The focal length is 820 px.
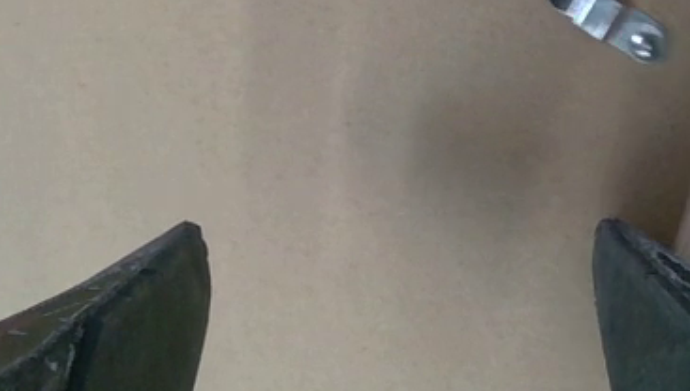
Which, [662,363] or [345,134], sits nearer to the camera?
[662,363]

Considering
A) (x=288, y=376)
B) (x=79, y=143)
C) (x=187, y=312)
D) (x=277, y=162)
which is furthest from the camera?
(x=79, y=143)

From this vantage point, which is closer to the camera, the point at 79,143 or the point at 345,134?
the point at 345,134

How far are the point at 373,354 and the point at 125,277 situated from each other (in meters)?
0.097

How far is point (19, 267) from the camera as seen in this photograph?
29.0 cm

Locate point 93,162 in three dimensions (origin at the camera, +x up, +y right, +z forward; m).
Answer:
(0.010, -0.074, 0.247)

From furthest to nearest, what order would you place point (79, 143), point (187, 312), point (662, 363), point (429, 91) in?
1. point (79, 143)
2. point (429, 91)
3. point (187, 312)
4. point (662, 363)

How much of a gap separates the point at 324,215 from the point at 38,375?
4.55 inches

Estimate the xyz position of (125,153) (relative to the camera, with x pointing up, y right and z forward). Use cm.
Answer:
(1.2, -6.2, 23.7)

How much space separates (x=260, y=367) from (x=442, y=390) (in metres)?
0.059

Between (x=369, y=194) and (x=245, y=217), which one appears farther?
(x=245, y=217)

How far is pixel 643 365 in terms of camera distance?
0.385 feet

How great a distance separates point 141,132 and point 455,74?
0.336 ft

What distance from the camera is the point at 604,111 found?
0.485 ft

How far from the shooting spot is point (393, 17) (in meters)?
0.169

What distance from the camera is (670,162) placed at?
0.470 feet

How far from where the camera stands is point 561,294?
0.544 feet

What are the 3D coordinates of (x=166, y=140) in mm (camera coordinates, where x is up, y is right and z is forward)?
(15, -48, 225)

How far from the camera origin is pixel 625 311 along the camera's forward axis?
128 mm

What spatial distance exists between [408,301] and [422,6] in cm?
6.9

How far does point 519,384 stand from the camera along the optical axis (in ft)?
0.587

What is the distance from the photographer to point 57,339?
0.095 meters

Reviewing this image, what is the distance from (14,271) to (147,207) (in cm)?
8.2
